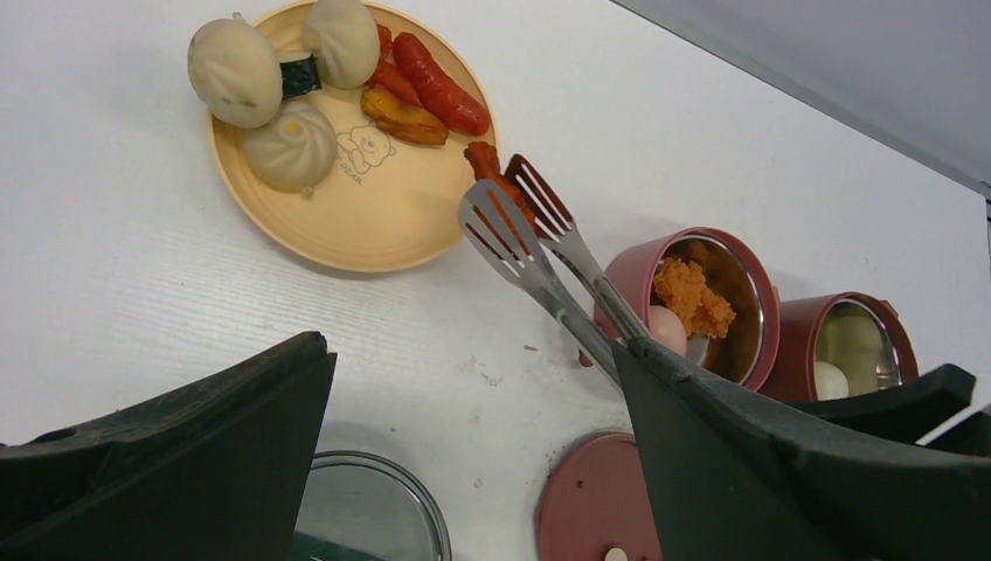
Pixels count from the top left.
### Suppose a bug flipped the camera feed horizontally. Would the red sausage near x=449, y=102 then show up to the left or right of the whitish egg near x=662, y=316?
Right

### A hand sweeping in sideways from the left side of the frame would come level with which one first, the red sausage or the whitish egg near x=662, y=316?
The red sausage

### Treated as a south-up map, would the whitish egg near x=662, y=316 lie to the north of the red sausage?
Yes

### Tearing strips off a print of this image starting at its bottom, which of the whitish egg near x=662, y=316 or the red sausage is torn away first?
The whitish egg

